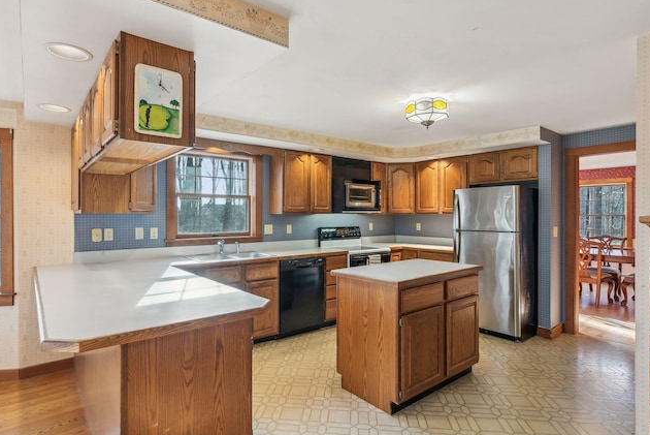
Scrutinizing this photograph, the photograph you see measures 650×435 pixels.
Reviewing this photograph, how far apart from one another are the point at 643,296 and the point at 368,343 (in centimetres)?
160

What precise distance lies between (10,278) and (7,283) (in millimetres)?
47

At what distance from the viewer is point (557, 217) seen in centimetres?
404

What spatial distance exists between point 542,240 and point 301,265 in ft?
8.96

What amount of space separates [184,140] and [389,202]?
4002 millimetres

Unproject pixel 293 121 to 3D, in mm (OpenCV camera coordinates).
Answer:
(-323, -987, 3624)

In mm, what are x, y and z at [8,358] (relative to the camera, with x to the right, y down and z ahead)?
(-2628, 1166, 2932)

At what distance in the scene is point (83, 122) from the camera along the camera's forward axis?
95.4 inches

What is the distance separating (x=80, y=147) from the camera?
2.54 metres

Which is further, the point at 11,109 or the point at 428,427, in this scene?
the point at 11,109

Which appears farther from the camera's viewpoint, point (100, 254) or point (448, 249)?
point (448, 249)

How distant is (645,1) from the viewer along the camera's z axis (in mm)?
1584

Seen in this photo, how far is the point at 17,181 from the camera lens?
294 centimetres

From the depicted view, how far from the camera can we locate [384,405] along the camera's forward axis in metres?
2.40

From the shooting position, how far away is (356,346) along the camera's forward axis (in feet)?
8.52

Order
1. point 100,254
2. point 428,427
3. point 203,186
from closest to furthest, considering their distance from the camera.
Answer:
point 428,427 < point 100,254 < point 203,186

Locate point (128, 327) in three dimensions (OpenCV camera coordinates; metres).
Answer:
(-0.71, 0.39, 1.27)

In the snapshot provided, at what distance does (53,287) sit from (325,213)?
120 inches

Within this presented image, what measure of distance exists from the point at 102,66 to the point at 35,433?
2.30 m

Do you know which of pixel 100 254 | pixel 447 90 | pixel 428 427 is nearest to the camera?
pixel 428 427

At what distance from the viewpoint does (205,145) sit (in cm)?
367

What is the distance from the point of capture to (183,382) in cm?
143

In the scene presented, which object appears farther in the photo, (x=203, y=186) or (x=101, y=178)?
(x=203, y=186)
